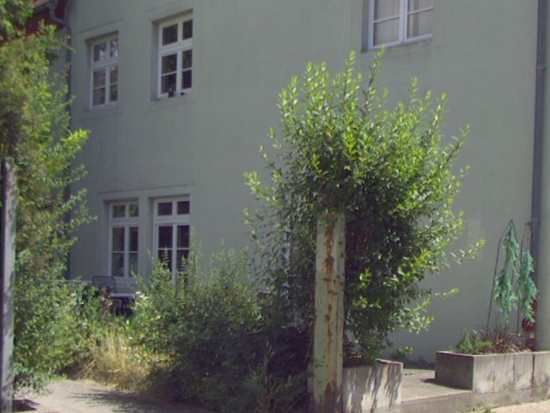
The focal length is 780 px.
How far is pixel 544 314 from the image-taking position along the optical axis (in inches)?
378

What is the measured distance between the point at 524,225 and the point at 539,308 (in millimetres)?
1037

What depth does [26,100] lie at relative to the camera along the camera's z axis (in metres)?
5.05

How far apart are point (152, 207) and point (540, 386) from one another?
8247 millimetres

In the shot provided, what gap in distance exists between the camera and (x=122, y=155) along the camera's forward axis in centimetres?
1549

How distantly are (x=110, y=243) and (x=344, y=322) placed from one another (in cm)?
985

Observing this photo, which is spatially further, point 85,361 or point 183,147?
point 183,147

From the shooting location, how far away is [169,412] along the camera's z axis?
7428 millimetres

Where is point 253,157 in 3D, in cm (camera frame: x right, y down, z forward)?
(-37, -76, 1299)

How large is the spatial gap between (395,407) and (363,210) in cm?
187

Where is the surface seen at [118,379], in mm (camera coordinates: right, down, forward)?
(-1867, 1978, 9066)

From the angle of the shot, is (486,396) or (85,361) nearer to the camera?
(486,396)

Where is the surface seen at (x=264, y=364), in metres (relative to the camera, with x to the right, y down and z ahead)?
(-0.10, 1.49, 7.54)

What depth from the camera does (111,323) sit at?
10968 millimetres

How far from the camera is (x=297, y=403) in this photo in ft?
24.1

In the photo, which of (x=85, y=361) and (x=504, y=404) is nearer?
(x=504, y=404)

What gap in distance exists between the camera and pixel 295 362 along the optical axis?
7546 mm

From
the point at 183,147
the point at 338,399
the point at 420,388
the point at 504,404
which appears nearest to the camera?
the point at 338,399

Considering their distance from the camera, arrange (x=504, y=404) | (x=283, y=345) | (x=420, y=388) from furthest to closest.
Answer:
1. (x=504, y=404)
2. (x=420, y=388)
3. (x=283, y=345)

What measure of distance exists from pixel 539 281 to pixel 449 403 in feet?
8.03

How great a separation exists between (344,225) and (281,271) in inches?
28.9

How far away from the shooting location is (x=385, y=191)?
7.10 m

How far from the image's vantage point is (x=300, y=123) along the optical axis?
6966 millimetres
